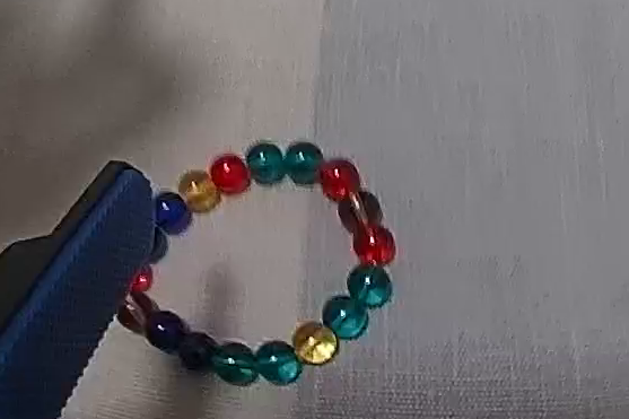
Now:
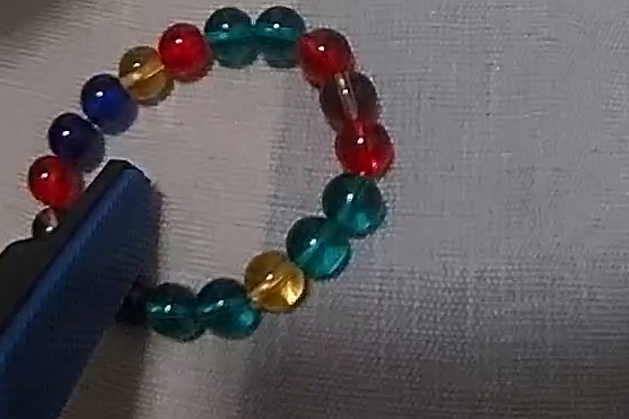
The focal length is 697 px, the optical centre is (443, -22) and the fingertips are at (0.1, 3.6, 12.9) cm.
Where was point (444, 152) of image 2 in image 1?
[431, 247]
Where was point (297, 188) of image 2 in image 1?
[322, 274]
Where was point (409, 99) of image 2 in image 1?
[403, 210]
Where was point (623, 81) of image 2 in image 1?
[569, 191]
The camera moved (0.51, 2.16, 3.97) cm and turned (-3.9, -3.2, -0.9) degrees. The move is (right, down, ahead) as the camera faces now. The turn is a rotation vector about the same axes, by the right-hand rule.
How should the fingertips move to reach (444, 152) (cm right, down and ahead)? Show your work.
Same point in image 1: (431, 247)
Lens distortion: too large to triangulate
Depth ~ 11.7 cm
Right of the camera = (x - centre x) * depth / focal length = (444 - 443) * 11.7 / 697 = 0.0 cm
Down from the camera = (y - centre y) * depth / focal length = (152 - (-22)) * 11.7 / 697 = 2.9 cm
From the fingertips = (right, down, depth) - fingertips = (0.0, 2.9, 11.7) - (0.1, 3.6, 12.9) = (-0.1, -0.7, -1.2) cm
Between the fingers? yes
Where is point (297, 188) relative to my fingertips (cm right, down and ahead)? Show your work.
Same point in image 1: (322, 274)
Lens distortion: too large to triangulate
Depth ~ 11.4 cm
Right of the camera ~ -2.5 cm
Down from the camera ~ 3.6 cm
From the fingertips = (right, down, depth) - fingertips = (-2.5, 3.6, 11.4) - (0.1, 3.6, 12.9) = (-2.6, 0.0, -1.5) cm
Between the fingers? maybe
